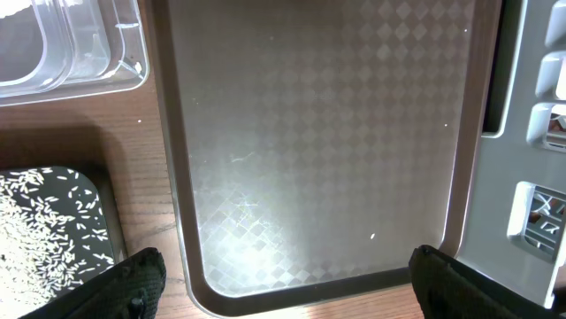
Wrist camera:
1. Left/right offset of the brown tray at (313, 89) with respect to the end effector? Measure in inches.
1.0 inches to the right
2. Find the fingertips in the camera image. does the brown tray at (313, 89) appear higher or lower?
higher
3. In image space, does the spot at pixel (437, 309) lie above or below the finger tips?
below
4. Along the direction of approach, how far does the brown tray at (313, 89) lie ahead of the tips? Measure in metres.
approximately 0.185 metres
